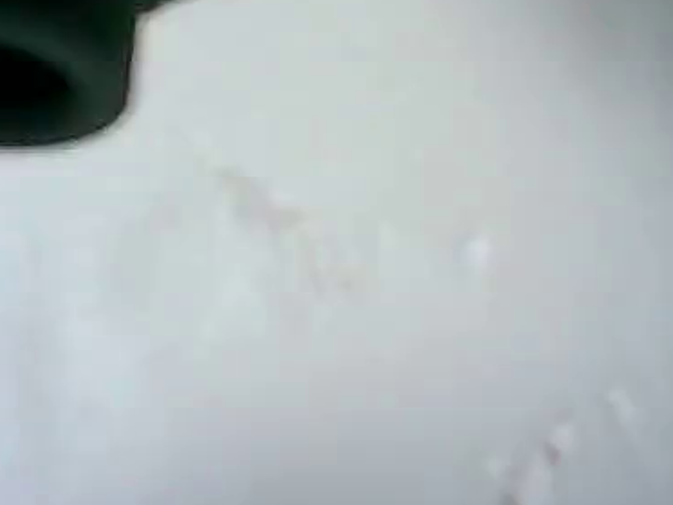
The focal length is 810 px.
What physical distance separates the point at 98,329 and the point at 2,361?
0.089 ft

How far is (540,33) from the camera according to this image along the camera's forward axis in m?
0.211

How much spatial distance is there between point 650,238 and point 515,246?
3.8 centimetres

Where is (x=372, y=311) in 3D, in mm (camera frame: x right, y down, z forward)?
(10, 16, 227)

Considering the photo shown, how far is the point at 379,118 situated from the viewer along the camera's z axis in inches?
8.39

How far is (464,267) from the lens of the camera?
227 millimetres

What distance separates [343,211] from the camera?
219 mm

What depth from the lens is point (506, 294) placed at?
0.230 m

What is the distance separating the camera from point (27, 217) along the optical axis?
0.211 metres

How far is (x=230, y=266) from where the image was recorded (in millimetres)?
220

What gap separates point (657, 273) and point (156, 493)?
0.156 metres

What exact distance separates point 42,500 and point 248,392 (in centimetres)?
6.6

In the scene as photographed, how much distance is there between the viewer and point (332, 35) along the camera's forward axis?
0.677 feet

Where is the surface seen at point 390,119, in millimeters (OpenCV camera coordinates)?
(14, -35, 214)

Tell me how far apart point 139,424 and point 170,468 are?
0.052ft

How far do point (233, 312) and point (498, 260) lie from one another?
0.246 ft

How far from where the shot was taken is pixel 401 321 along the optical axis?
229 millimetres

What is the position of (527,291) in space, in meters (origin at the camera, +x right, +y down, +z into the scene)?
(0.054, 0.011, 0.230)
